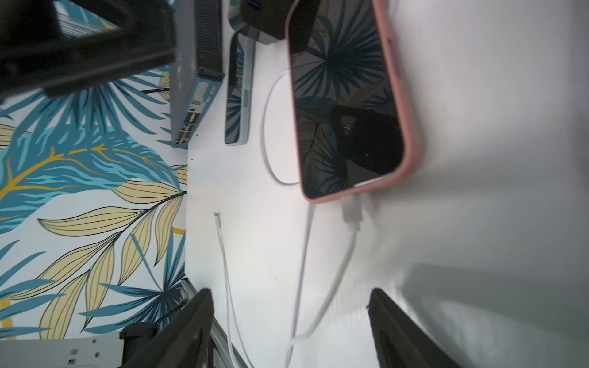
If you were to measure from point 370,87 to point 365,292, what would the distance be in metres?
0.10

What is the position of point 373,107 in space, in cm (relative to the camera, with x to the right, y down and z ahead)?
(4.1, -3.4, 10.1)

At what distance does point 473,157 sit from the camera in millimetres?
79

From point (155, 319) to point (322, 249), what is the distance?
29.16 inches

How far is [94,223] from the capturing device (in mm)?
581

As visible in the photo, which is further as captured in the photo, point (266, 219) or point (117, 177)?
point (117, 177)

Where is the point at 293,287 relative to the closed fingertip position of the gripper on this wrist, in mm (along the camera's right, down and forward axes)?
(2, 31, 75)

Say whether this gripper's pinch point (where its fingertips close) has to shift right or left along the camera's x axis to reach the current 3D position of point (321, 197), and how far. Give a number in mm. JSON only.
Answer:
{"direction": "right", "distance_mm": 19}

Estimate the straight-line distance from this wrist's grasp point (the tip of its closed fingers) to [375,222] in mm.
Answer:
57

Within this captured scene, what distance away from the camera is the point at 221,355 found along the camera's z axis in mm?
303

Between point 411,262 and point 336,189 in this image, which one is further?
point 336,189

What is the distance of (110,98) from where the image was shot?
0.64 m

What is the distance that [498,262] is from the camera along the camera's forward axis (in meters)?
0.07

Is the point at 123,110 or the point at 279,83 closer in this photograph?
the point at 279,83

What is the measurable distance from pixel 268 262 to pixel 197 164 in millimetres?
405

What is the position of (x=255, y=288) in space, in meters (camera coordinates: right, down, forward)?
(-0.038, 0.110, 0.228)

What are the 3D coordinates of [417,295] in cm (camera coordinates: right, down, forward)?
(5.8, 4.8, 9.3)

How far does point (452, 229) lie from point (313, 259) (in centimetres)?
9.1

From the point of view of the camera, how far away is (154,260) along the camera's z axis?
25.55 inches

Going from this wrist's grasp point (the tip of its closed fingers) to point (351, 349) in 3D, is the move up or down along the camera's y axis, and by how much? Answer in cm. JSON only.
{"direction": "down", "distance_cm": 4.2}

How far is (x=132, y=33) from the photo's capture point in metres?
0.07

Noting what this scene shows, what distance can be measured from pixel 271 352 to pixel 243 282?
0.264 ft

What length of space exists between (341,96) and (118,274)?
76.9cm

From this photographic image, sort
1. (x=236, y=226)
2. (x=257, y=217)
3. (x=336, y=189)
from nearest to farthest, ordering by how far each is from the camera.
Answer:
(x=336, y=189), (x=257, y=217), (x=236, y=226)

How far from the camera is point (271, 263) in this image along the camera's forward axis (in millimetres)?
202

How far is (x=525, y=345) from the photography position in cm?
6.6

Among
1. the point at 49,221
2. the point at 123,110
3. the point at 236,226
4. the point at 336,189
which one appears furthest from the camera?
the point at 123,110
